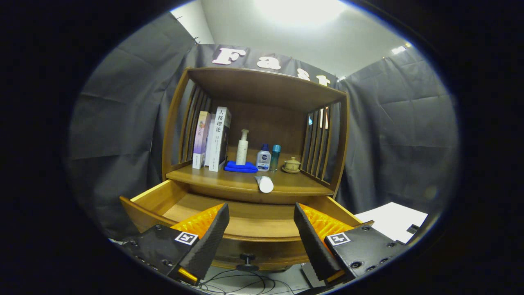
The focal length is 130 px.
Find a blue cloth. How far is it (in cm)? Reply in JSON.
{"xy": [248, 168], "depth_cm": 53.2}
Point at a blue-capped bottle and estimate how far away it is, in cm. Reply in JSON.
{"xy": [273, 166], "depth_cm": 61.2}
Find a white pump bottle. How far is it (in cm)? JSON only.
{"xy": [242, 142], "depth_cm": 57.3}
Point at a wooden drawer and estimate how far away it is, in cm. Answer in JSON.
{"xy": [260, 234], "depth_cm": 28.5}
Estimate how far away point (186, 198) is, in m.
0.39
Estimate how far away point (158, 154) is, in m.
0.69
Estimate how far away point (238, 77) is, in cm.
38.3
